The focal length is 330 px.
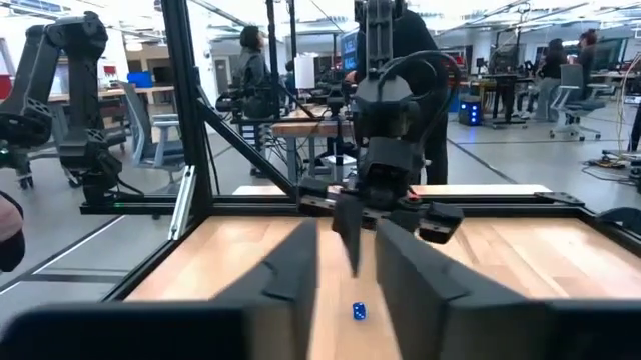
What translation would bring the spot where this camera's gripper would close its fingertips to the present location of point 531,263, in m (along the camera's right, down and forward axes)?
(0.293, 0.103, 0.353)

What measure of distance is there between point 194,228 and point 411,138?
0.452m

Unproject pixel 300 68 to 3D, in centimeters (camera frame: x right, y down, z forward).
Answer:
(-14.3, -87.2, 257.7)

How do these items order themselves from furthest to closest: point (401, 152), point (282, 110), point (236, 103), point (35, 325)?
point (282, 110) > point (236, 103) > point (401, 152) > point (35, 325)

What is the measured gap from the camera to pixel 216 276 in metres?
0.469

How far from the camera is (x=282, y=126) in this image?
1.870 meters

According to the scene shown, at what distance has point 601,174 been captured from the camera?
10.293ft

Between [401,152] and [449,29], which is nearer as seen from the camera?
[401,152]

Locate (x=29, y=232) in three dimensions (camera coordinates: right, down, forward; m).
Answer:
(-2.271, 0.425, 2.535)

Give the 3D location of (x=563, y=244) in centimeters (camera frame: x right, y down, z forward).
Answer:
(38.5, 10.4, 50.8)

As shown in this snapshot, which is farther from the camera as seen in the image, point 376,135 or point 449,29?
point 449,29

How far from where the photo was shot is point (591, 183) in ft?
9.582

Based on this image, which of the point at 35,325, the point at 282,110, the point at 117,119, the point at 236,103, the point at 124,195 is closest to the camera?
the point at 35,325

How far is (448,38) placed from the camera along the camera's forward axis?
4.817 m

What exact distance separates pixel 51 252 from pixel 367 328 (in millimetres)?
2672

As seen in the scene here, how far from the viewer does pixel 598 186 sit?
9.304 feet

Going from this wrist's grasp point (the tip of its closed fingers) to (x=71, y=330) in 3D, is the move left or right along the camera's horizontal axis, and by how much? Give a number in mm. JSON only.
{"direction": "left", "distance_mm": 38}

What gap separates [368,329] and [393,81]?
0.922ft

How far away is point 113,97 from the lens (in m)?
4.003

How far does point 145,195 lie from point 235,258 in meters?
0.346

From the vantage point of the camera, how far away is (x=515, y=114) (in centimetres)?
523.1

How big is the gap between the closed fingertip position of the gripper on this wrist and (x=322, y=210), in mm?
269

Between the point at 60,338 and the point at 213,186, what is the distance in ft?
2.265

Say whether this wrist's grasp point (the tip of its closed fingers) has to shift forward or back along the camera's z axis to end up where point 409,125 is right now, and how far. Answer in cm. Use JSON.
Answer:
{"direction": "forward", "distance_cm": 25.6}

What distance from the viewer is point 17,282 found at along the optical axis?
1.904 m

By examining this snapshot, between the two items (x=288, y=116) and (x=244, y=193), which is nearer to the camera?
(x=244, y=193)

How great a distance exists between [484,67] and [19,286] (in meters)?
5.735
